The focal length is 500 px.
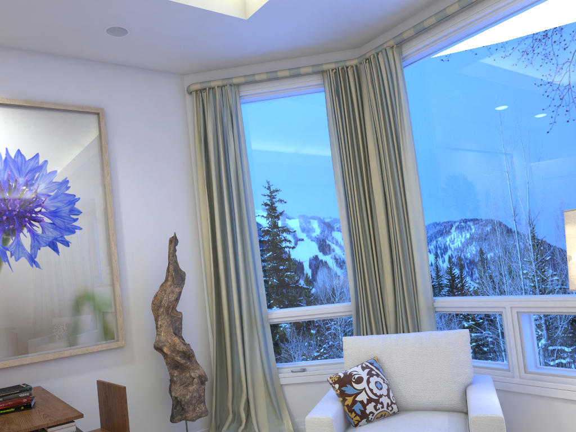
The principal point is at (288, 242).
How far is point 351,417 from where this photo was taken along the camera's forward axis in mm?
2249

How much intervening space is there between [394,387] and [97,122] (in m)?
2.31

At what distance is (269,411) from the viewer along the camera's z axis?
3.22 meters

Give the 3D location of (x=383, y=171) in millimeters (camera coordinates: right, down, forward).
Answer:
(604, -450, 3138)

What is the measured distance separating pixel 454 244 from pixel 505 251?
12.4 inches

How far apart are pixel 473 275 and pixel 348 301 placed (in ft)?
2.81

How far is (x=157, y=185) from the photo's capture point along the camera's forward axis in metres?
3.26

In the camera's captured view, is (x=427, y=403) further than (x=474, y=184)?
No

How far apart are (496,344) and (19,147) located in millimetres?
2830

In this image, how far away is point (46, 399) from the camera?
93.0 inches

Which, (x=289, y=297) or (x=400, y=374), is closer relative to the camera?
(x=400, y=374)

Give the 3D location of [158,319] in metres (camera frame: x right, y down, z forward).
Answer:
(-0.78, 0.46, 2.98)

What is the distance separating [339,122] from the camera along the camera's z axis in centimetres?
326

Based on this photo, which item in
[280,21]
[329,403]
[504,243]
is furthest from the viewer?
[280,21]

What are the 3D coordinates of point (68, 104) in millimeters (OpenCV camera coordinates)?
(-1299, -815, 2947)

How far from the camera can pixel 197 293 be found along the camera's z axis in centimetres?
335

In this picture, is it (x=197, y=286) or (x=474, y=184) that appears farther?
(x=197, y=286)

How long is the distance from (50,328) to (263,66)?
2126mm

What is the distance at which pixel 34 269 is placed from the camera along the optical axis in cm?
277

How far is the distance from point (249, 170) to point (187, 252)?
694 millimetres

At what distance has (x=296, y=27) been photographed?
2.94 meters

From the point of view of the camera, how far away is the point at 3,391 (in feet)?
7.09

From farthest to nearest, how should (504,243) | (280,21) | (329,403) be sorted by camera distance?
1. (280,21)
2. (504,243)
3. (329,403)
